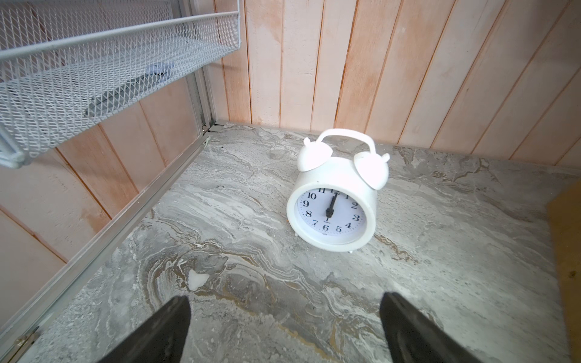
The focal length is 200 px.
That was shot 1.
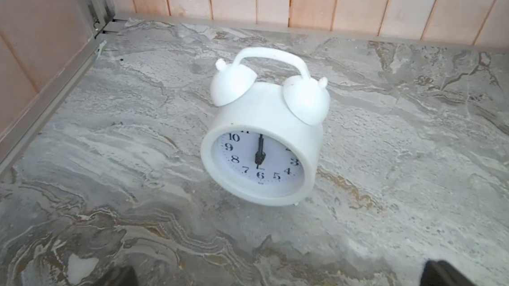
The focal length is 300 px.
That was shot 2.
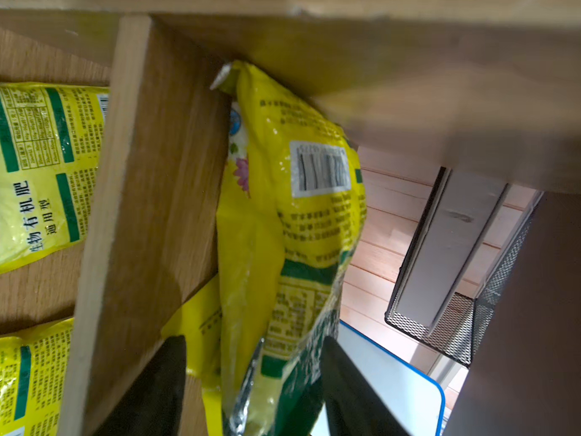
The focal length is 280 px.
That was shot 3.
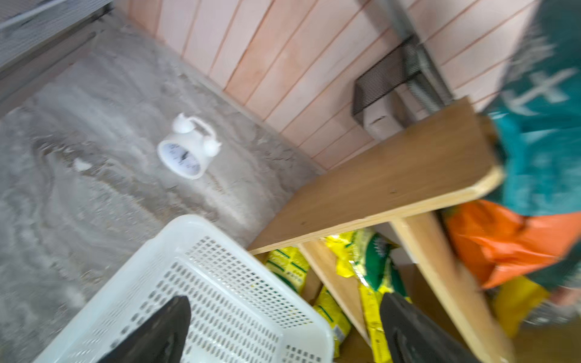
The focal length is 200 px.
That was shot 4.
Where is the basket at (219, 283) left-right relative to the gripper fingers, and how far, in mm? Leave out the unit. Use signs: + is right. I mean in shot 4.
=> -121
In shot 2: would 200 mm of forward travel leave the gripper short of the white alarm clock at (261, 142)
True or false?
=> False
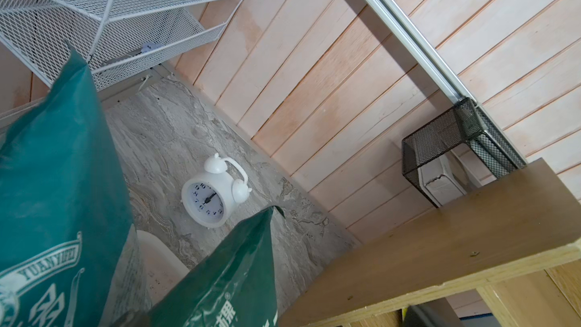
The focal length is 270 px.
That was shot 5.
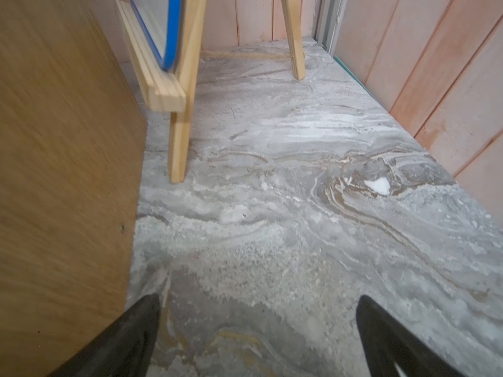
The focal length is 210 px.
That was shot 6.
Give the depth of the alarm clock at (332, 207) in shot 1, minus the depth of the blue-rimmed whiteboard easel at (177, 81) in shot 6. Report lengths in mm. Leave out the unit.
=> 44
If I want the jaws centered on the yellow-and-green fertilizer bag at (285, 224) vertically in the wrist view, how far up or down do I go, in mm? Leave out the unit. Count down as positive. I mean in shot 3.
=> -41
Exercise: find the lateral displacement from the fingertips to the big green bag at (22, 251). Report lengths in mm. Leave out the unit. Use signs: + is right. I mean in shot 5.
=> -98
